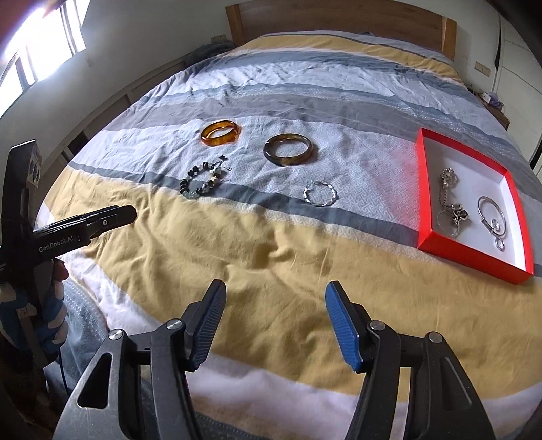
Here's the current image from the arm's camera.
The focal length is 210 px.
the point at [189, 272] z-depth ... 206 millimetres
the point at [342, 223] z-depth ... 222 millimetres
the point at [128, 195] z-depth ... 310 millimetres
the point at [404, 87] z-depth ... 458 millimetres
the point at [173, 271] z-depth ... 209 millimetres
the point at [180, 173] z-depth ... 312 millimetres
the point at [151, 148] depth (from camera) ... 387 millimetres
